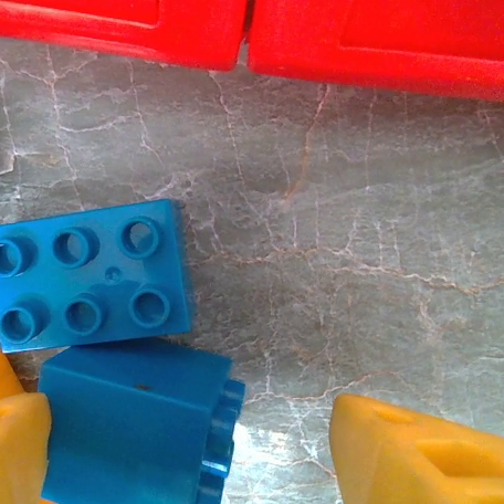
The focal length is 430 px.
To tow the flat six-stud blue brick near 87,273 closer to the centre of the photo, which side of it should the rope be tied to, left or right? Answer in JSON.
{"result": "right"}
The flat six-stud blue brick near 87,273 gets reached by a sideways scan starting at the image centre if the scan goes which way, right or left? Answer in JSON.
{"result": "left"}
